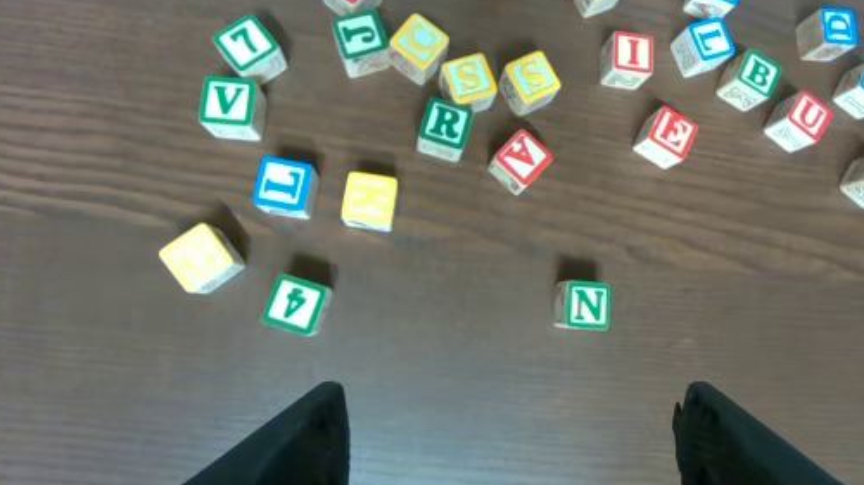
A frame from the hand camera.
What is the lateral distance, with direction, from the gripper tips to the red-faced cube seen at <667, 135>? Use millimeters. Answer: It comes to 111 mm to the right.
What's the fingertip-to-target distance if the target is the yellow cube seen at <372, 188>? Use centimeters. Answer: 27.0 cm, roughly.
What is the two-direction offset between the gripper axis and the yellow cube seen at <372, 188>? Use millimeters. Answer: Go 84 mm to the left and 65 mm down.
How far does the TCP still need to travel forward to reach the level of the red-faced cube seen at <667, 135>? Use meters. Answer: Approx. 0.307 m.
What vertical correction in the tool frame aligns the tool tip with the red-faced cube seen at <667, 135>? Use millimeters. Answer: You'd move 50 mm down.
